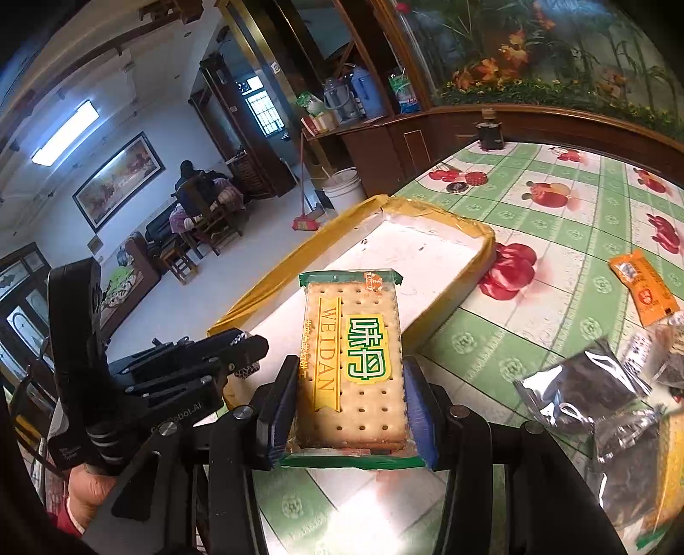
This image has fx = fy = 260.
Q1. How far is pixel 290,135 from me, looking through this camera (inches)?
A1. 79.8 inches

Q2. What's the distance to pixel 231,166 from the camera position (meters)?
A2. 3.958 meters

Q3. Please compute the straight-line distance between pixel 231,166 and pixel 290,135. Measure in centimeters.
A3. 262.4 centimeters

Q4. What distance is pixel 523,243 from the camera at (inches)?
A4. 9.7 inches

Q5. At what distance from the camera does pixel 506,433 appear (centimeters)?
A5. 6.5 centimeters

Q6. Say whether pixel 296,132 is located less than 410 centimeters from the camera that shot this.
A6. yes

